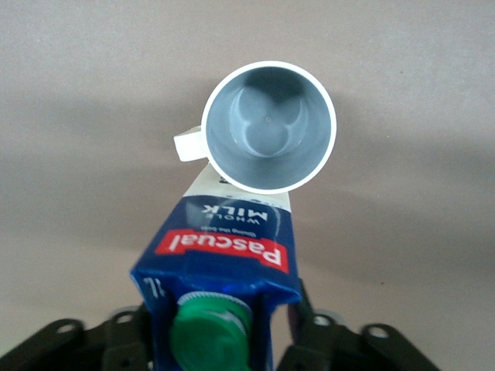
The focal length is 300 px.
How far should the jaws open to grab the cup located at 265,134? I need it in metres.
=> 0.081
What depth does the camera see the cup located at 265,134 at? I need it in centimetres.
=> 28.0
